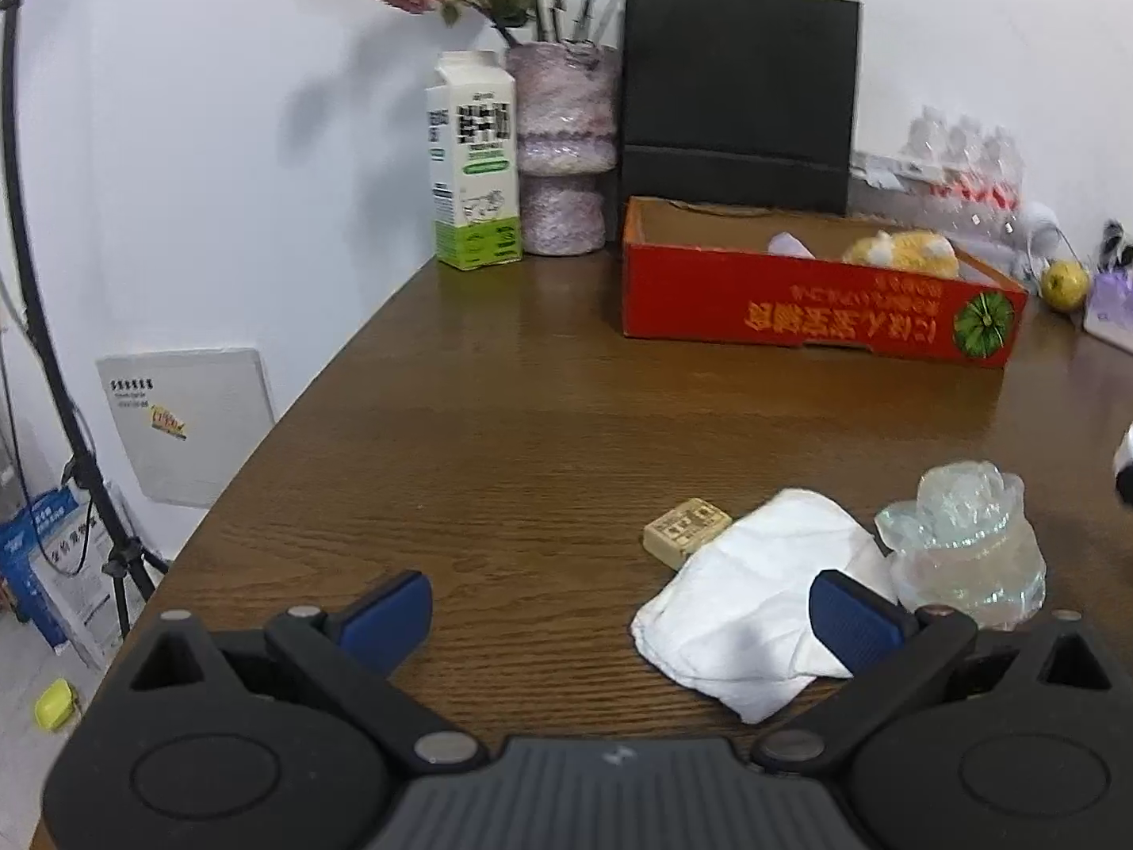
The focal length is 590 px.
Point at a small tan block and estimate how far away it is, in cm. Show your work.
Position in the image: (686, 526)
Opposite edges: (652, 556), (713, 504)
Size in pixels = √((713 - 652)² + (556 - 504)²) = 80 px
Real size ≈ 3.4 cm
Distance from the camera = focal length × real size / size in pixels = 590 × 3.4 / 80 = 25.1 cm
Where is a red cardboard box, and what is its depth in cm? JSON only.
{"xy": [815, 296], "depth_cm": 40.5}
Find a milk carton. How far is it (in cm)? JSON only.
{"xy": [473, 162], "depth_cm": 54.0}
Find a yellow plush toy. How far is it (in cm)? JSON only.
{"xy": [903, 253], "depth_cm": 42.8}
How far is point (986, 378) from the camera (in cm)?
40.8
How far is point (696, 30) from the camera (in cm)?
51.7
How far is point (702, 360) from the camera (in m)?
0.404
